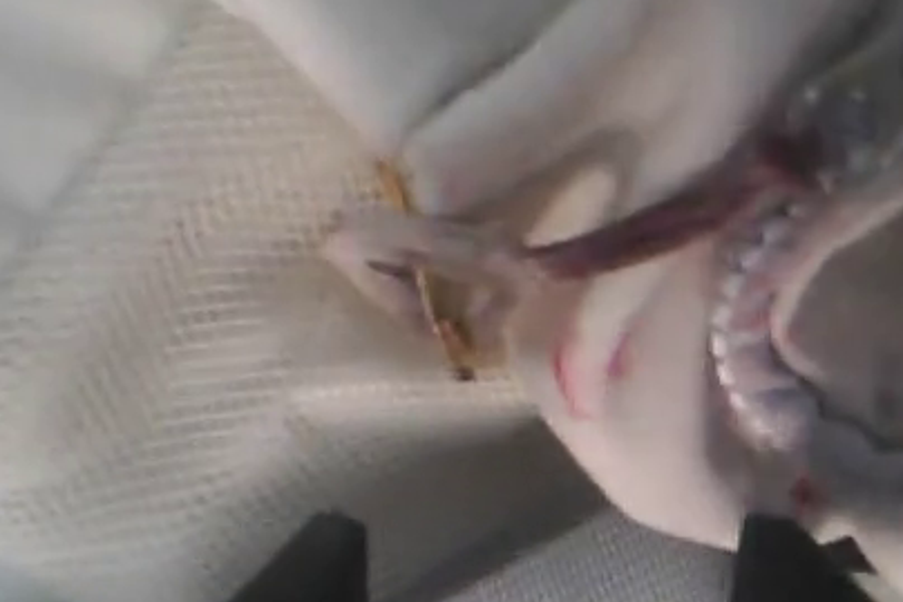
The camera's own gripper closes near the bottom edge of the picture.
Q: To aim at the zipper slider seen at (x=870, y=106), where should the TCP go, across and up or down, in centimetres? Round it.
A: right 3, up 5
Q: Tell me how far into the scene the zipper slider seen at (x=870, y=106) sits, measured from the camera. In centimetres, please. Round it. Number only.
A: 10
